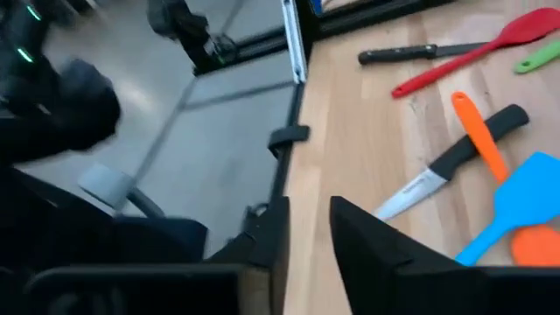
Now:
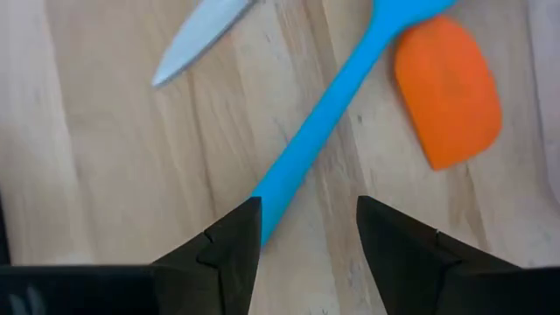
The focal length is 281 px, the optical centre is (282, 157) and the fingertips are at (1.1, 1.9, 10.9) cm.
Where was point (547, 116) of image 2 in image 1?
out of view
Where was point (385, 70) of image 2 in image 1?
[505, 249]
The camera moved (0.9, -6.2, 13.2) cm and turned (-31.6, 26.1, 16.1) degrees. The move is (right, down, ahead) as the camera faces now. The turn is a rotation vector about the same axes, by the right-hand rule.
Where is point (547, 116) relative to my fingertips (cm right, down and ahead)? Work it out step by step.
Match in image 1: out of view, so can't triangulate
Estimated depth ≈ 11.5 cm
Right of the camera ≈ 11.0 cm
Down from the camera ≈ -1.7 cm
Offset = (right, down, depth) - fingertips = (11.0, -1.7, 11.5) - (1.1, 1.9, 10.9) = (9.9, -3.6, 0.6) cm
Between the fingers? no
